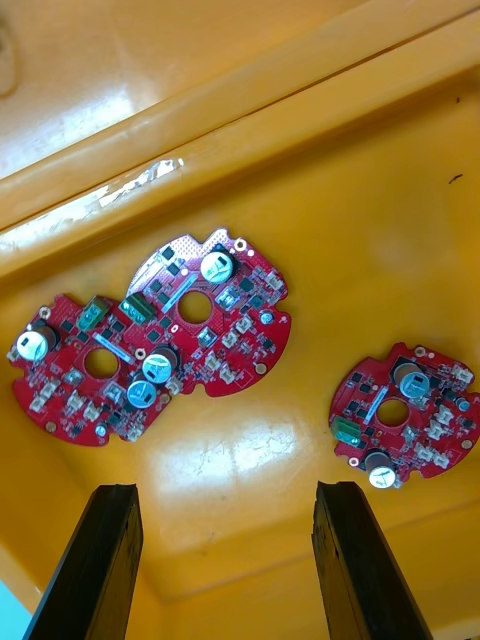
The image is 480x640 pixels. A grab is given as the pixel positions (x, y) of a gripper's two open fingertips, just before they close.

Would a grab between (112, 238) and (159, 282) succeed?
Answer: No

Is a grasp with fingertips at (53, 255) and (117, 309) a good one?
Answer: No

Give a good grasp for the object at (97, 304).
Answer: [[69, 293], [116, 332]]

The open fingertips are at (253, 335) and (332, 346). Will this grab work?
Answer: No

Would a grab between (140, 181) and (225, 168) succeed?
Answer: No

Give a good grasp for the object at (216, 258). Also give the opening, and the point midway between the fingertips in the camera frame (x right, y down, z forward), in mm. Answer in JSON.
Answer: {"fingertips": [[184, 266], [250, 266]], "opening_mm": 35, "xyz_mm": [-7, -23, 208]}

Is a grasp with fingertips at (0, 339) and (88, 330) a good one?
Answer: Yes

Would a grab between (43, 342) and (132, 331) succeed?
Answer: No

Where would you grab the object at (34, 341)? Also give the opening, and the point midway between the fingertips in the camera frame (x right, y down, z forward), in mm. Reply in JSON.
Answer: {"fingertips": [[25, 309], [64, 365]], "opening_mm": 38, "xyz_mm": [-104, 16, 220]}

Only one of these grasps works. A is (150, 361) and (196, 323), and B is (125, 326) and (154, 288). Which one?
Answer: B

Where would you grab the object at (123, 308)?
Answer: [[121, 328], [158, 287]]

